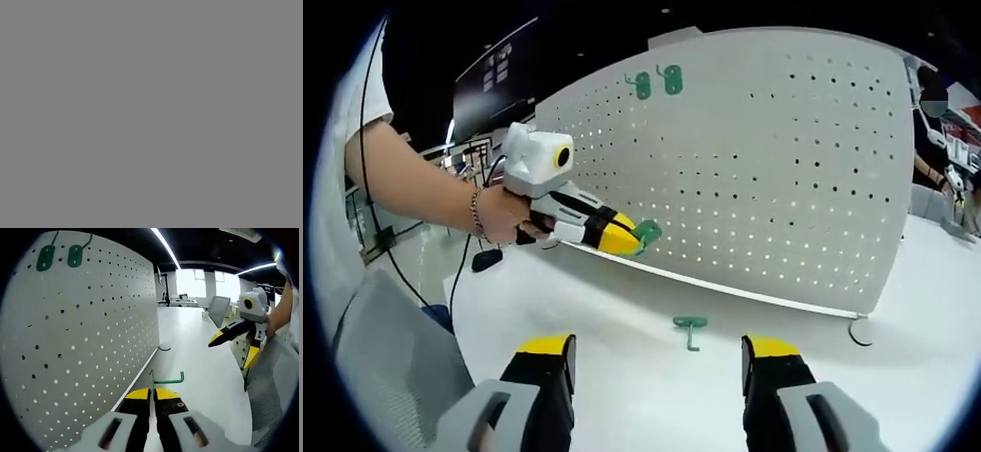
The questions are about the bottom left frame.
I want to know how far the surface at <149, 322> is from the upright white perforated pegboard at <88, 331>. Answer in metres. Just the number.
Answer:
0.23
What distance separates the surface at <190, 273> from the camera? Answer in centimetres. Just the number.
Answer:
397
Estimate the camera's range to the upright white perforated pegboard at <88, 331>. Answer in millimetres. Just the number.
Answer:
131
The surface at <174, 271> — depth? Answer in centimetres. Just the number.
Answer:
419
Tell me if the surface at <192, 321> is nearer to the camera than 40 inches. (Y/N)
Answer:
Y
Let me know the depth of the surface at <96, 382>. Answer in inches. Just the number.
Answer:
6
